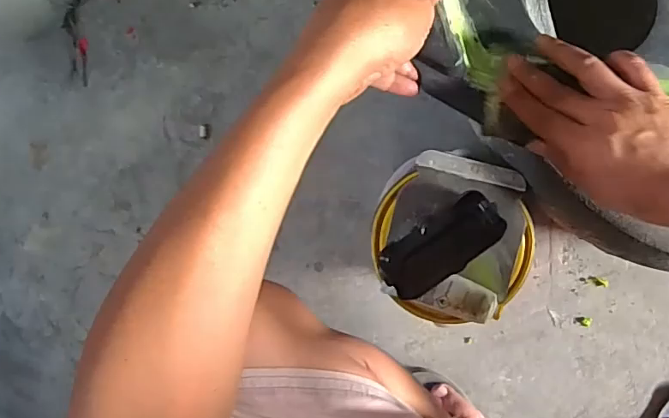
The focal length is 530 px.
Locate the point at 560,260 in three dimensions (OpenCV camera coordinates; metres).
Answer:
(0.277, 0.065, 0.607)

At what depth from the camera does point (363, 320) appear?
0.658m

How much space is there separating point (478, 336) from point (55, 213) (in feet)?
2.105

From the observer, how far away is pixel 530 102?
0.360 metres

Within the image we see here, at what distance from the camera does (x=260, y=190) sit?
266 mm

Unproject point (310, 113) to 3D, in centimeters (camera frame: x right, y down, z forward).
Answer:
(-1.3, -4.9, 27.3)

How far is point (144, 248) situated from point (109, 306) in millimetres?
35

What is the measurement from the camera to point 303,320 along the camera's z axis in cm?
34.6

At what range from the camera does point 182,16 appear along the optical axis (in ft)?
2.180

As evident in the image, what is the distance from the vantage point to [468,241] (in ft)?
1.441

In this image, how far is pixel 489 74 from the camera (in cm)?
38.4

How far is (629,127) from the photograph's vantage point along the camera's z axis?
30.3 cm

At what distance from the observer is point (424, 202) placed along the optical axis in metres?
0.462

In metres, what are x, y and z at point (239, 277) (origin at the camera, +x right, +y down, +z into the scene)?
(-0.049, 0.034, 0.261)

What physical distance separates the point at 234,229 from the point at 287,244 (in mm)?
417
